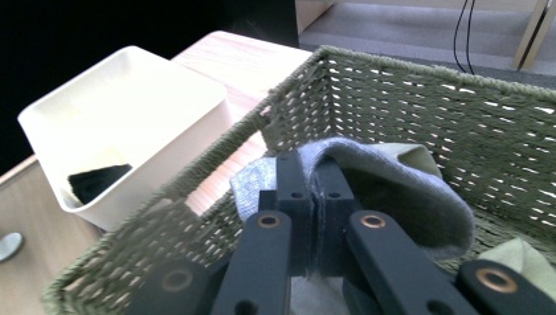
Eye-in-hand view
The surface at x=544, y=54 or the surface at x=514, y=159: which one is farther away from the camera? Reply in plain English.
The more distant is the surface at x=544, y=54.

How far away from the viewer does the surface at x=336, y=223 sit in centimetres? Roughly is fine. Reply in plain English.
Approximately 8 cm.

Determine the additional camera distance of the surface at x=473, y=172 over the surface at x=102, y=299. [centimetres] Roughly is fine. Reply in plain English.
I'd say 4 cm.

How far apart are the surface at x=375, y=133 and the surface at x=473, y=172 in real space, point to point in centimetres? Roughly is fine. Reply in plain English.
Roughly 9 cm in a straight line.

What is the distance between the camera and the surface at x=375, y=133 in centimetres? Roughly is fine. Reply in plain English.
It's 27 cm away.

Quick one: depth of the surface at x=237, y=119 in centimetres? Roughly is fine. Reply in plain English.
It's 40 cm away.

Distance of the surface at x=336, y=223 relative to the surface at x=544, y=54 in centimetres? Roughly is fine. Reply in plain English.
Estimated: 164 cm.

